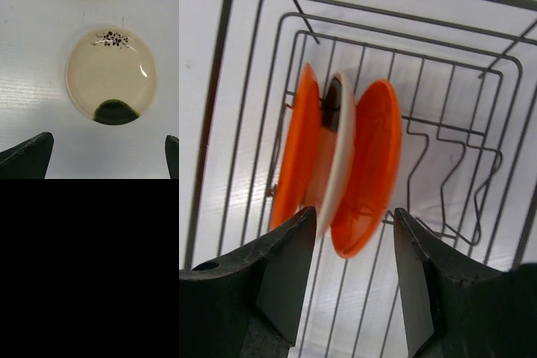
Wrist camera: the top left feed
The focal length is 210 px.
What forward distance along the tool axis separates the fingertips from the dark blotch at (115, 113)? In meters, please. about 0.130 m
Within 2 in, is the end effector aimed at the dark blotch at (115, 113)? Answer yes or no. no
